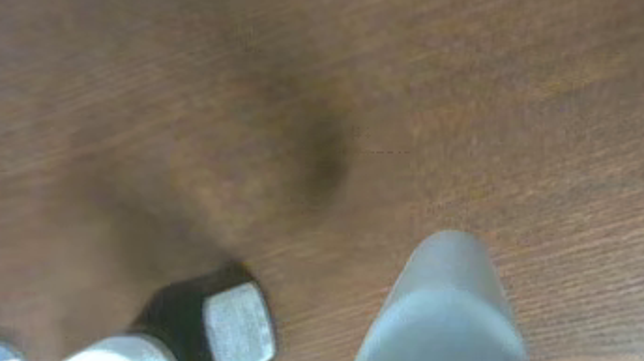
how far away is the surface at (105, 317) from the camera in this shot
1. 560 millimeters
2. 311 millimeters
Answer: 2
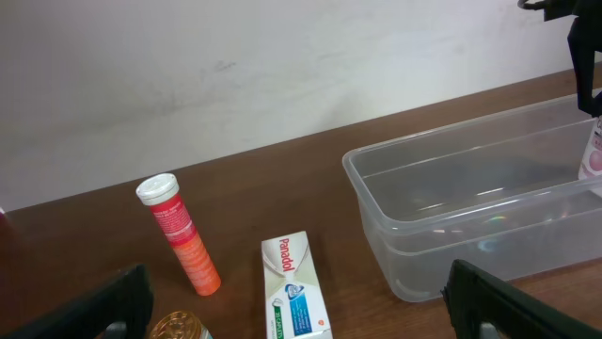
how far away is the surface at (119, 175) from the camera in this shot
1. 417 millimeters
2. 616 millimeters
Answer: 2
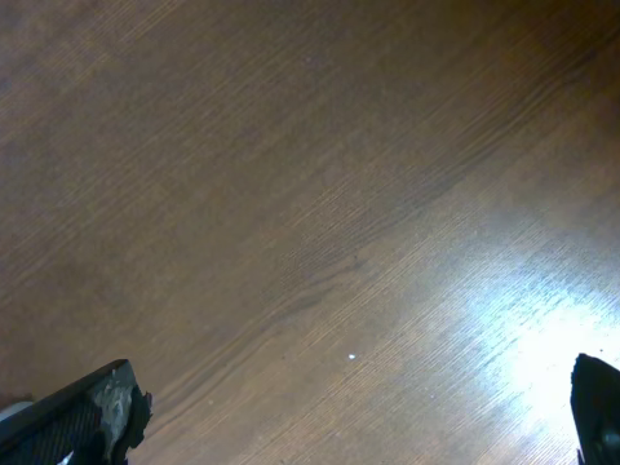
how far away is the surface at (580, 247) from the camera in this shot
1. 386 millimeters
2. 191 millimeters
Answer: 1
